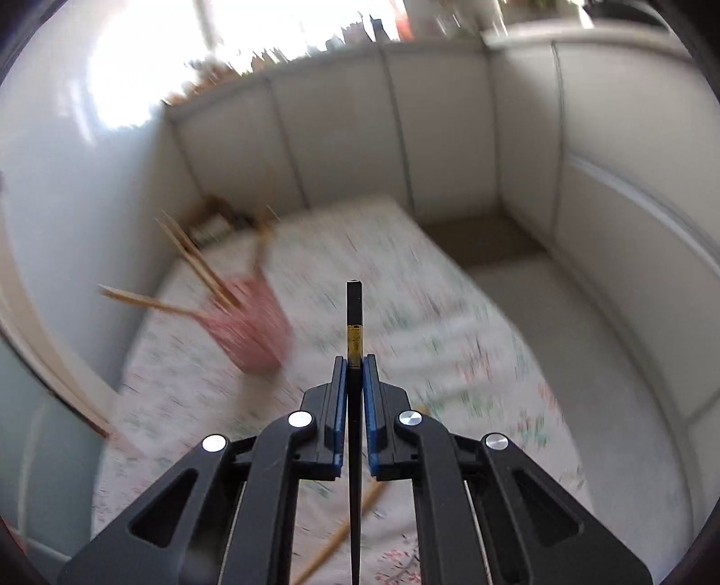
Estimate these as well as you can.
How much distance separates the camera from the wooden chopstick located at [341, 536] in m?
0.185 m
How much distance separates the camera from point [164, 389] in m?
0.362 m
How much distance separates the camera from point [437, 336] in m?
0.342 m
How much distance separates the camera from point [263, 143] in m?
0.841 m
How much distance separates the camera from point [521, 408] in m?
0.237 m
How much distance separates the camera from point [370, 330] in m?
0.377 m
